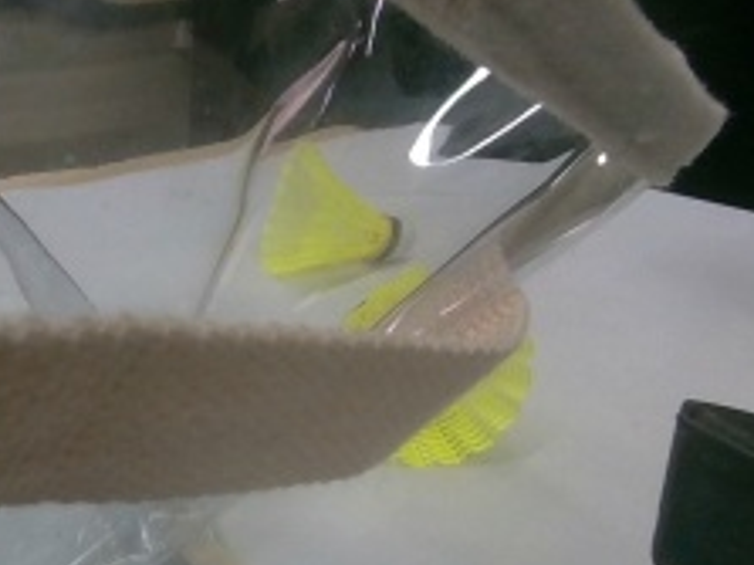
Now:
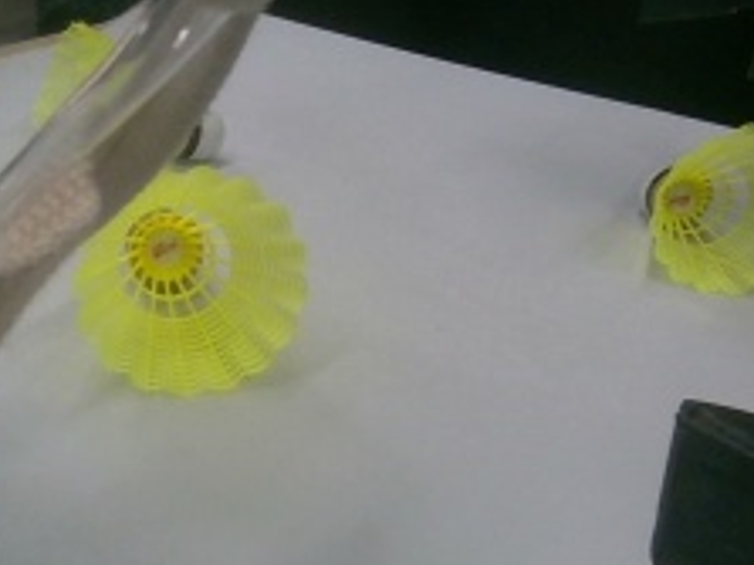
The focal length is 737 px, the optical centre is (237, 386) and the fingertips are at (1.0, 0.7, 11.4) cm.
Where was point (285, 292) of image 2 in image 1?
[511, 382]
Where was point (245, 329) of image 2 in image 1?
[467, 412]
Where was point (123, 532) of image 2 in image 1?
out of view
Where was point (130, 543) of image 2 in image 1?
out of view
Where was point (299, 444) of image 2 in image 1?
[523, 516]
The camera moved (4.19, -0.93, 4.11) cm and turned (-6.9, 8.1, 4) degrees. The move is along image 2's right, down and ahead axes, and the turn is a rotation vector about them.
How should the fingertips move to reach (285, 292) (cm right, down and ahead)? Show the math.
Same point in image 1: (511, 382)
Lens distortion: small
With the camera's turn undone = (511, 382) rotated by (6.9, -8.1, -4) degrees = (396, 280)
Disparity in x = 396 - 285 = 111 px
Pixels from centre = 396 - 237 = 159 px
Depth = (focal length × move right - pixels from centre × move ahead) / disparity = (737 × 4.19 - 159 × 4.11) / 111 = (3088.03 - 653.49) / 111 = 2434.54 / 111 = 21.9 cm
Right of the camera = (x - centre x) × depth / focal length = (285 - 237) × 21.9 / 737 = 1.4 cm
Down from the camera = (y - centre y) × depth / focal length = (292 - 386) × 21.9 / 737 = -2.8 cm
Offset = (right, down, depth) - fingertips = (1.4, -2.8, 21.9) - (1.0, 0.7, 11.4) = (0.4, -3.5, 10.5) cm
Would the fingertips close on that exact spot? no
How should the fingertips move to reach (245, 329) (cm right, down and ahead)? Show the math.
Same point in image 1: (467, 412)
Lens distortion: small
With the camera's turn undone = (467, 412) rotated by (6.9, -8.1, -4) degrees = (356, 312)
Disparity in x = 356 - 245 = 111 px
Pixels from centre = 356 - 237 = 119 px
Depth = (focal length × move right - pixels from centre × move ahead) / disparity = (737 × 4.19 - 119 × 4.11) / 111 = (3088.03 - 489.09) / 111 = 2598.94 / 111 = 23.4 cm
Right of the camera = (x - centre x) × depth / focal length = (245 - 237) × 23.4 / 737 = 0.3 cm
Down from the camera = (y - centre y) × depth / focal length = (329 - 386) × 23.4 / 737 = -1.8 cm
Offset = (right, down, depth) - fingertips = (0.3, -1.8, 23.4) - (1.0, 0.7, 11.4) = (-0.7, -2.5, 12.0) cm
Would the fingertips close on that exact spot? no
